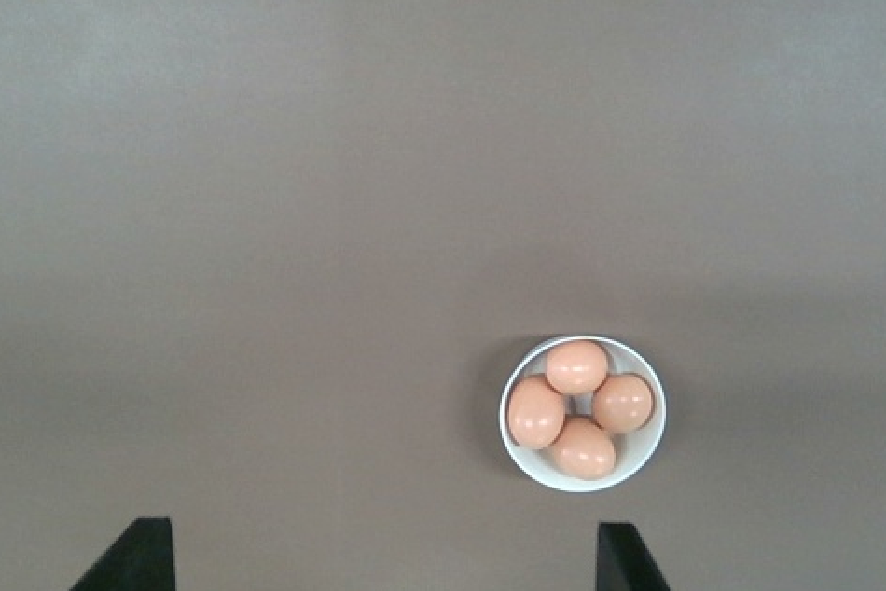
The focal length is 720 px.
From where the picture was taken, the egg located at (536, 411) is about 51.7cm away.
The along-axis distance from the fingertips to the bowl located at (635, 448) works out to 35.4cm.
With respect to the fingers, the bowl is located on the right.
For alignment with the egg located at (536, 411), the direction of travel is right.
